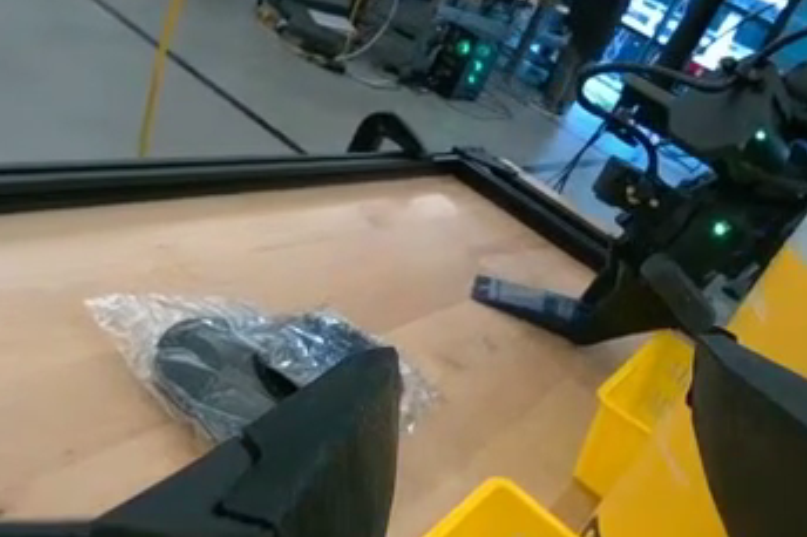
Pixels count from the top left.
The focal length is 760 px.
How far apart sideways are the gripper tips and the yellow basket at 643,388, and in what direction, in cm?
The lateral offset of the yellow basket at 643,388 from the gripper fingertips is 9.5 cm to the right.
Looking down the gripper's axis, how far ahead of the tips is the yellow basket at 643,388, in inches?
Looking down the gripper's axis, the fingertips are behind the yellow basket at 643,388 by 12.2 in.
